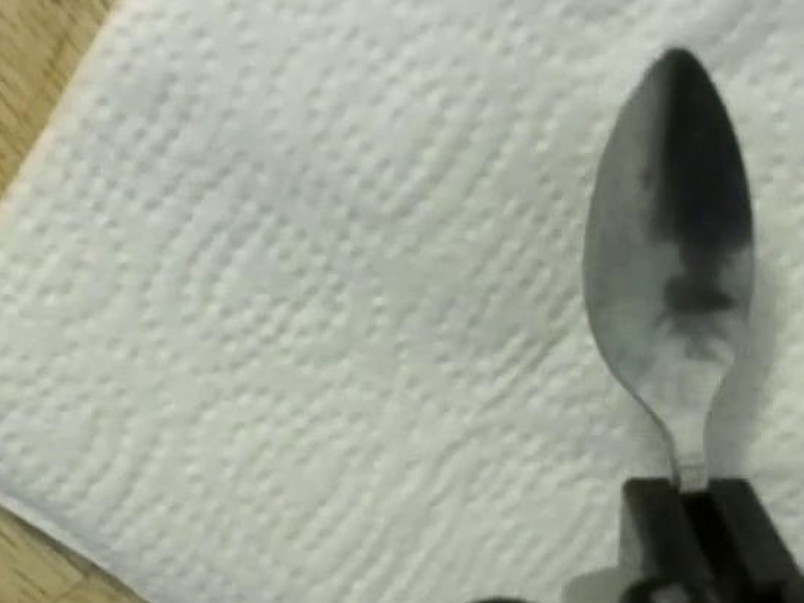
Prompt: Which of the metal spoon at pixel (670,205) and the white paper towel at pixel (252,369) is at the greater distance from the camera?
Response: Looks like the white paper towel.

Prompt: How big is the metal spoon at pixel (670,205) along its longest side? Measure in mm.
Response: Estimated 58 millimetres.

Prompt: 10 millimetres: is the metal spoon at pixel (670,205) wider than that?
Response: Yes.

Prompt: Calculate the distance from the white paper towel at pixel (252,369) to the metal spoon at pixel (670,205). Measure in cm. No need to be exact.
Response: Just about 8 centimetres.

